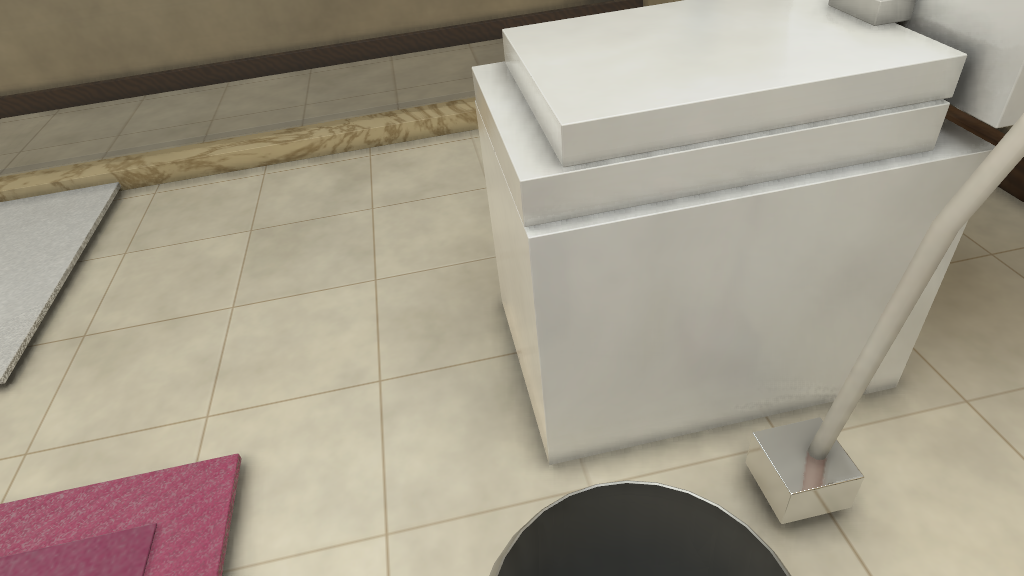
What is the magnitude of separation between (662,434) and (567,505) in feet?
1.38

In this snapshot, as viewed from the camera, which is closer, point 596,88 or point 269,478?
point 596,88

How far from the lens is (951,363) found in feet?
3.40

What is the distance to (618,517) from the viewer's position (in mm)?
611

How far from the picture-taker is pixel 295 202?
64.93 inches

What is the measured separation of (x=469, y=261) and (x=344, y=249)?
12.07 inches

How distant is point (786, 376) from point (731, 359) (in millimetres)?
114

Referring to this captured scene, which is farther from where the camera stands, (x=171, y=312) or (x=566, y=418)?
(x=171, y=312)

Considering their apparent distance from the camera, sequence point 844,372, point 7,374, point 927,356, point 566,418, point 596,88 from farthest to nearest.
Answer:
1. point 7,374
2. point 927,356
3. point 844,372
4. point 566,418
5. point 596,88

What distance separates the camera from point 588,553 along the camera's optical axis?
0.65 metres

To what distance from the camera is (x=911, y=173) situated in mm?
740

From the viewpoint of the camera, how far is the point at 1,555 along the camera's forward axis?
2.927 ft

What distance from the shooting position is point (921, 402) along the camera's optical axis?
981 millimetres

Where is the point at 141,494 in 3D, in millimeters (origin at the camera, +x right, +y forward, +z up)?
(-557, 950, -311)

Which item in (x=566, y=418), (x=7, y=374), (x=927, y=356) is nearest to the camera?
(x=566, y=418)

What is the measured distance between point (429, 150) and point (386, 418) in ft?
3.19

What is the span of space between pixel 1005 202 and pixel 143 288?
1.90 metres

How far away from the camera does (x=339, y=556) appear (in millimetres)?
874

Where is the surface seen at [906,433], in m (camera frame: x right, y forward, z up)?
(0.588, 0.941, -0.217)

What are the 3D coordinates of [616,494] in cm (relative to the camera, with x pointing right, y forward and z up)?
(9.7, 58.6, -19.2)

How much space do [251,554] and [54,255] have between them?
1051 mm

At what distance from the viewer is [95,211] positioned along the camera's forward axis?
1.65 metres

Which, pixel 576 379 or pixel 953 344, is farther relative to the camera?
pixel 953 344
